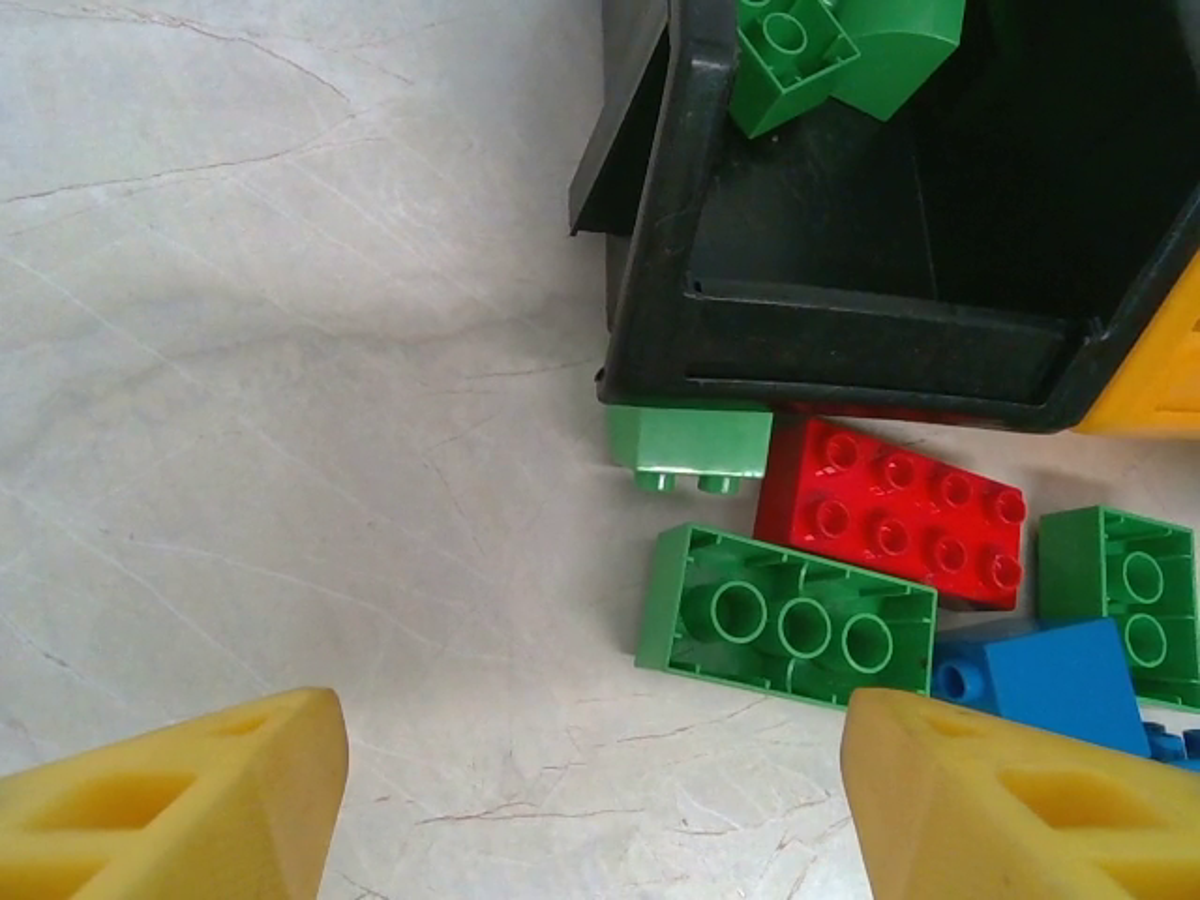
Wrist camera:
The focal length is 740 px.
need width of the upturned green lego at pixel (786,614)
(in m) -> My estimate is 0.031 metres.
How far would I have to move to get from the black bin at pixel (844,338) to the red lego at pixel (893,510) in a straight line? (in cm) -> Just about 4.9 centimetres.
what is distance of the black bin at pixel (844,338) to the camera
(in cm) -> The camera is 15.1 centimetres from the black bin at pixel (844,338).
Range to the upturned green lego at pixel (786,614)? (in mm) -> Estimated at 166 millimetres.
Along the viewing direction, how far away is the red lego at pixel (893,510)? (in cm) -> Close to 17.6 centimetres.
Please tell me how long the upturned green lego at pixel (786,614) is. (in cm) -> 6.6 centimetres.
